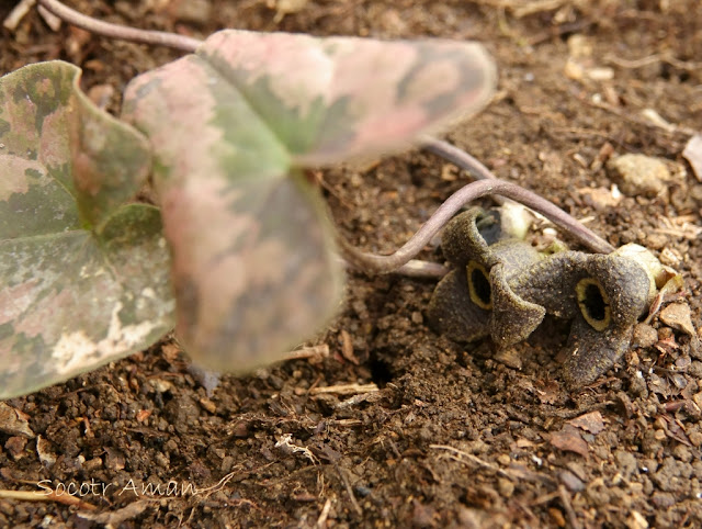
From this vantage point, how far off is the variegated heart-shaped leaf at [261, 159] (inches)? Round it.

Around 6 inches.

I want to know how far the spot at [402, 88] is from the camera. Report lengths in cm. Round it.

Around 14 centimetres.

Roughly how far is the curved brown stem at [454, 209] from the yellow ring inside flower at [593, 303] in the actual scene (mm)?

Around 30 millimetres.

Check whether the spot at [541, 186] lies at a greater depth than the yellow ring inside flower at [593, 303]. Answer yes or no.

Yes.

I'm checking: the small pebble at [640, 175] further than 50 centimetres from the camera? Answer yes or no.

No.

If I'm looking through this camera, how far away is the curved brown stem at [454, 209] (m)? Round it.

Around 0.18 metres.

